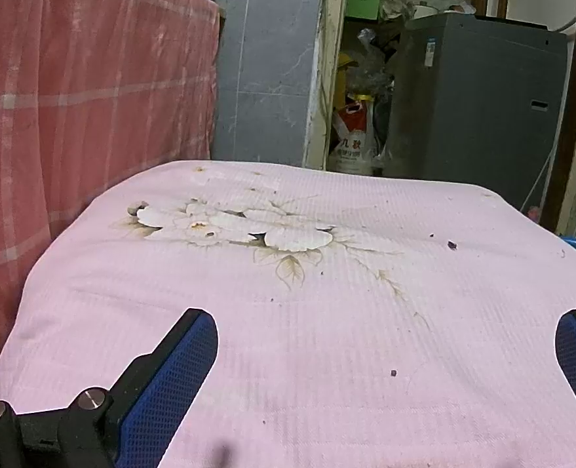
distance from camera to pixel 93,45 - 321 millimeters
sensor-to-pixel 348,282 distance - 244 millimeters
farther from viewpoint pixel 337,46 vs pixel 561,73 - Pixel 561,73
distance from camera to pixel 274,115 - 852 millimeters
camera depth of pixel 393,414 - 158 millimeters
